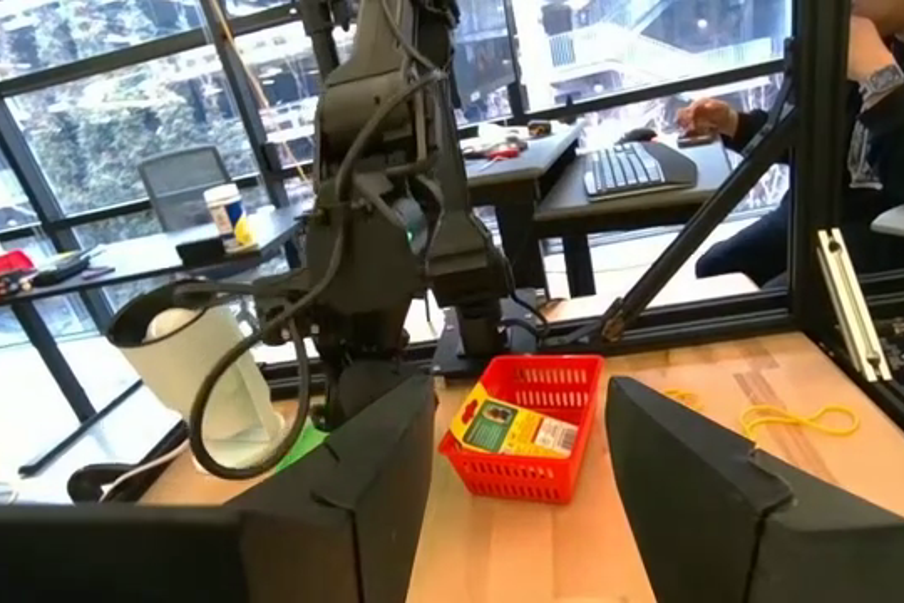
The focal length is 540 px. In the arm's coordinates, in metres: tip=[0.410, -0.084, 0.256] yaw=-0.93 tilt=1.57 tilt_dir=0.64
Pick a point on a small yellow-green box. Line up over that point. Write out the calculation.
Small yellow-green box: pixel (509, 426)
Spot straight below the gripper: below the image
Offset right in the image ≈ -0.013 m
Offset up in the image ≈ 0.320 m
Image right, in the arm's axes = (cos(yaw), sin(yaw)) = (cos(-0.93), sin(-0.93)) = (0.598, -0.802)
Image up, in the arm's axes = (-sin(yaw), cos(yaw)) = (0.802, 0.598)
Move = offset right * image right + offset up * image up = -0.013 * (0.598, -0.802) + 0.320 * (0.802, 0.598) = (0.249, 0.202) m
Target = tip + move = (0.410, -0.084) + (0.249, 0.202) = (0.659, 0.118) m
Distance to move = sqrt(0.249^2 + 0.202^2) = 0.321 m
Lined up already (within 0.02 m)? 0.321 >= 0.02, so no
